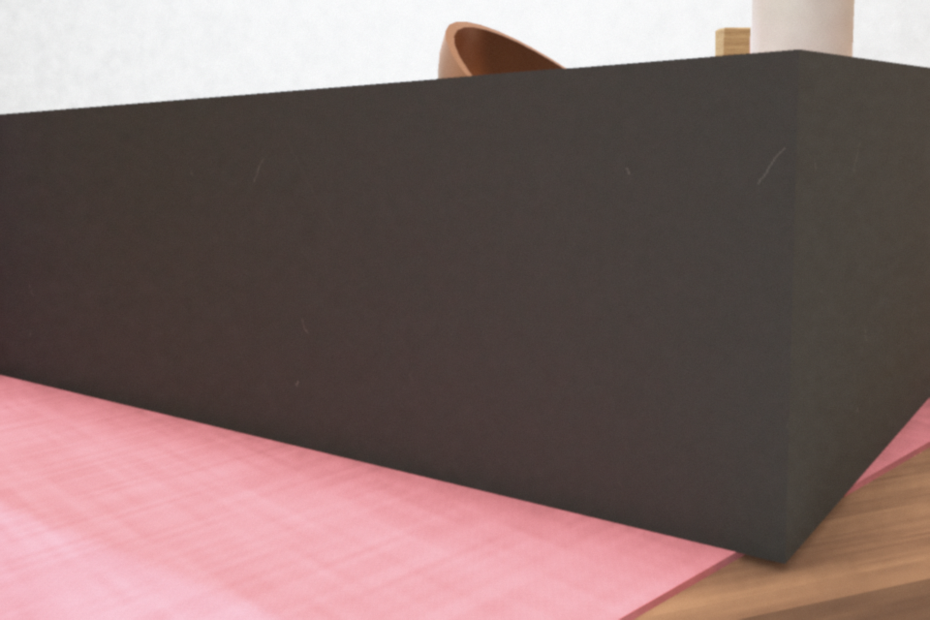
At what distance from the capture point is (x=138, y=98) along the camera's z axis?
4.088 meters

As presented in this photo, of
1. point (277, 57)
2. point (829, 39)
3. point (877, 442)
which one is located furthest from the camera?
point (277, 57)

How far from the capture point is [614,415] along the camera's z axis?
0.156 metres

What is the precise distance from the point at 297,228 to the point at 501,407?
0.191 ft

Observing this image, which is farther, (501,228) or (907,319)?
(907,319)

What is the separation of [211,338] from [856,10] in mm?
3644

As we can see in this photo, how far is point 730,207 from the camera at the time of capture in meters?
0.138

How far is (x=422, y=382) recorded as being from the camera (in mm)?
180

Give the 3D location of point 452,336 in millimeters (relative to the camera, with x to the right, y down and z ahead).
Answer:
(-2, 5, 173)

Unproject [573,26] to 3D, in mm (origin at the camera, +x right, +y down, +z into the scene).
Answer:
(413, -1084, 3613)

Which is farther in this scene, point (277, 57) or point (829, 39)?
point (277, 57)

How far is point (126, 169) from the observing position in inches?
8.84

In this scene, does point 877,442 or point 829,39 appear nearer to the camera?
point 877,442

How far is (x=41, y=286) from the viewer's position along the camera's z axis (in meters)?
0.257

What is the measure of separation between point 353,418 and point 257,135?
0.202 feet

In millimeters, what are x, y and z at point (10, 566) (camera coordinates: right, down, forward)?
(-73, 41, 152)

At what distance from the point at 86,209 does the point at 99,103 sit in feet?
14.011

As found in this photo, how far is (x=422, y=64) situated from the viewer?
3.774m

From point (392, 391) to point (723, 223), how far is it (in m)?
0.075

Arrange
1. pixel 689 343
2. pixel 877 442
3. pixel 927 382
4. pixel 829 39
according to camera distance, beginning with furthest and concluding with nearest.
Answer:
pixel 829 39, pixel 927 382, pixel 877 442, pixel 689 343

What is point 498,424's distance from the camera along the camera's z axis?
0.170 metres

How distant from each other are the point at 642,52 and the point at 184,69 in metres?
1.916

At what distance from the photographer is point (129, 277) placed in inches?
9.11
